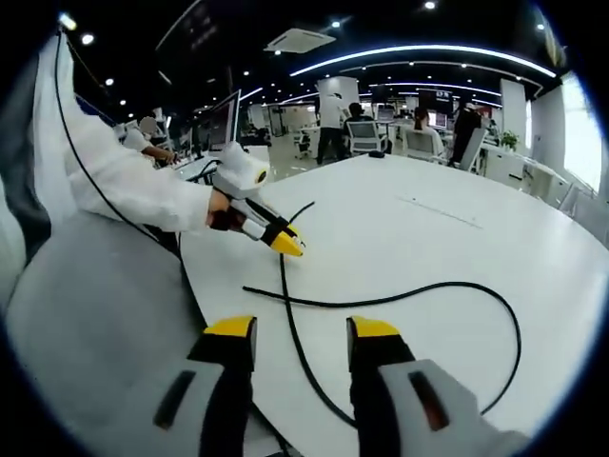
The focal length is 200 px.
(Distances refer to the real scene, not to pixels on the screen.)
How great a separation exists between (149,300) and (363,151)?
10.013 feet

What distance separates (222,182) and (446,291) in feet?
1.25

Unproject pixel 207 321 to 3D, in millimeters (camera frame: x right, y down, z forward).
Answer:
(-148, 142, 259)

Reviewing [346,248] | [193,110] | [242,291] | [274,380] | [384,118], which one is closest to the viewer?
[274,380]

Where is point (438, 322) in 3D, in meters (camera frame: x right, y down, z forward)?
(0.182, 0.127, 0.206)

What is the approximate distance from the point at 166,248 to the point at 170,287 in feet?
0.40

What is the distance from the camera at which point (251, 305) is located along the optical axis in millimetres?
285

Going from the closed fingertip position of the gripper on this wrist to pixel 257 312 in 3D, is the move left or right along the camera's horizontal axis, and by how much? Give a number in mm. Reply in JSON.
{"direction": "left", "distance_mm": 73}

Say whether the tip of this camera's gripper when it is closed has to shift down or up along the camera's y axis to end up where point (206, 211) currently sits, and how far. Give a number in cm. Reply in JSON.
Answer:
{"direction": "up", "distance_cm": 8.8}

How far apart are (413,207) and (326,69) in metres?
5.34

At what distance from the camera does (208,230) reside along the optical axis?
0.51 m

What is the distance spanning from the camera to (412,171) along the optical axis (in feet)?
2.50

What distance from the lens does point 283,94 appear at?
478.4 centimetres

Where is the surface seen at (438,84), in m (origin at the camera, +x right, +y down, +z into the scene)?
(3.526, -3.809, 3.318)

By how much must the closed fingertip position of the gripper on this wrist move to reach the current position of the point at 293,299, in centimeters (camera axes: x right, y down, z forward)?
(-2.0, 4.2, 15.8)

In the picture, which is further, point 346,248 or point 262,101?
point 262,101

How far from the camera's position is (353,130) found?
266.0cm

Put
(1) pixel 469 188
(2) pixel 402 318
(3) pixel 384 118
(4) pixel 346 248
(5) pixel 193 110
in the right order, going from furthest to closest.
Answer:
(5) pixel 193 110, (3) pixel 384 118, (1) pixel 469 188, (4) pixel 346 248, (2) pixel 402 318

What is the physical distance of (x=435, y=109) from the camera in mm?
2171

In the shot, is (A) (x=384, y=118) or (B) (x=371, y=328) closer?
(B) (x=371, y=328)

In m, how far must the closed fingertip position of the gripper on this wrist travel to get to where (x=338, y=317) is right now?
0.14

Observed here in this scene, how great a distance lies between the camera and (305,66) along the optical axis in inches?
145.49

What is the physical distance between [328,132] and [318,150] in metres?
0.45

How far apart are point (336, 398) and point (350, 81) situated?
5.70 m

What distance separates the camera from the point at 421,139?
5.917 ft

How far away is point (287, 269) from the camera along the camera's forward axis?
1.141 feet
